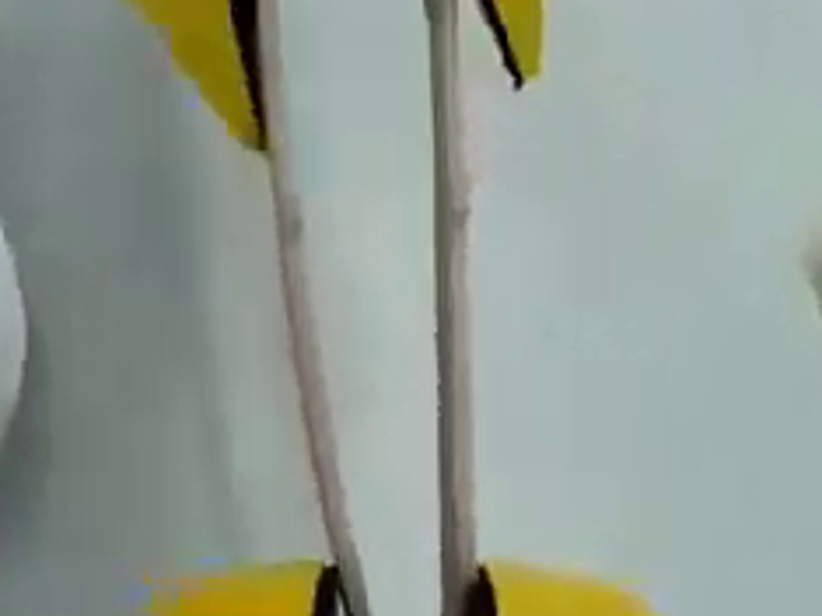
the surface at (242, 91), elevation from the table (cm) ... 13.7
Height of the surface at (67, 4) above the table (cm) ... 0.0
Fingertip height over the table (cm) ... 11.6
